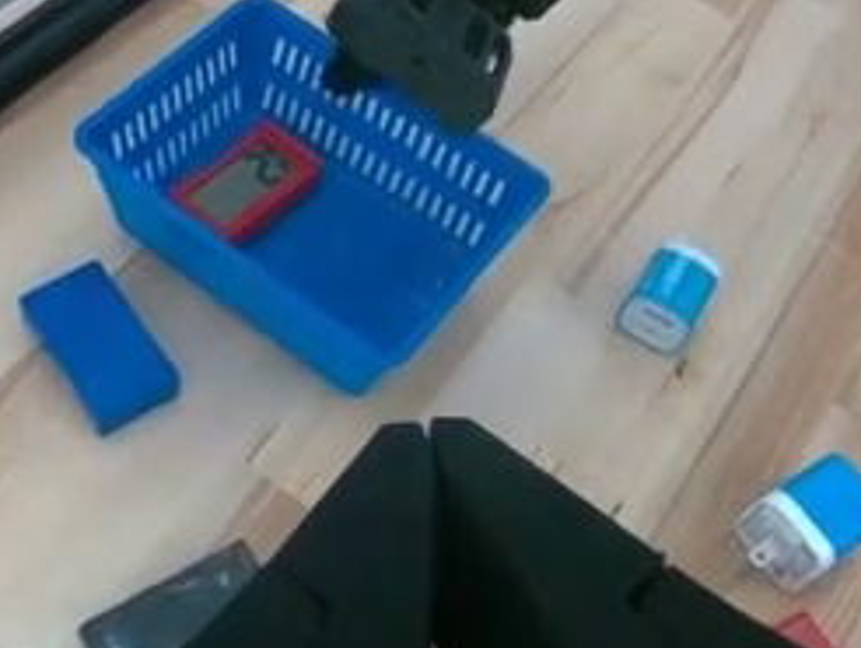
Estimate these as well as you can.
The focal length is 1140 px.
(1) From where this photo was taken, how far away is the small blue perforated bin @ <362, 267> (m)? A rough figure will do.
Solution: approx. 0.47 meters
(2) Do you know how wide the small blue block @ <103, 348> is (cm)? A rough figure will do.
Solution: approx. 3 centimeters
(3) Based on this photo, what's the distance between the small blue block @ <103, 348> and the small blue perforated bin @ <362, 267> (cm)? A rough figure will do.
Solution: approx. 11 centimeters
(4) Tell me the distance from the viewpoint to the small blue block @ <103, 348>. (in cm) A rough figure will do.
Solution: approx. 42 centimeters
